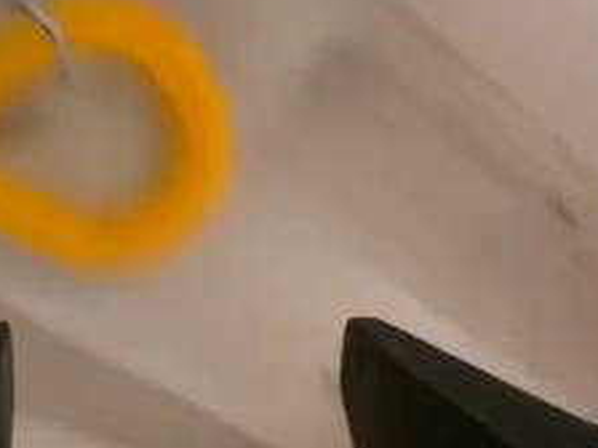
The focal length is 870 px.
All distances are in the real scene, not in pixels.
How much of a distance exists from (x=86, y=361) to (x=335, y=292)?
0.173ft

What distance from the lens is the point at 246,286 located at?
17.5 cm

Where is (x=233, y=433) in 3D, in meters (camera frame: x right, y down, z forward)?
(-0.014, 0.044, 0.186)

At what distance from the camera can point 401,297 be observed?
0.624 feet

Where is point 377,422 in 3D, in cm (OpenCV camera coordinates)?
(0.8, 2.2, 9.9)

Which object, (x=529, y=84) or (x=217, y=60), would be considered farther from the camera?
(x=529, y=84)

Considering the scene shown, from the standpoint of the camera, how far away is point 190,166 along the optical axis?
161 millimetres

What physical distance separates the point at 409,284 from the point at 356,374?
8.6cm

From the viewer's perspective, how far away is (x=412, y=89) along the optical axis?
0.573 ft

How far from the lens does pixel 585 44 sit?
186 mm

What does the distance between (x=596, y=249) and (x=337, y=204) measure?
0.064m

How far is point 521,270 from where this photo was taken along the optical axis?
200 millimetres

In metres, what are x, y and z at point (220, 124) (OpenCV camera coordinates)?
(-0.015, -0.018, 0.160)

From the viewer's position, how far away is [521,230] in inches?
7.72

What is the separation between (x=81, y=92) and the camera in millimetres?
149

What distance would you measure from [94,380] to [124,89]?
58 mm

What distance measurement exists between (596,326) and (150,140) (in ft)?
0.377

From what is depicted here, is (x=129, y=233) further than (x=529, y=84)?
No

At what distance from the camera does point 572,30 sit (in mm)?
184

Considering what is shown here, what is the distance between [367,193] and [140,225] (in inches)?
1.82
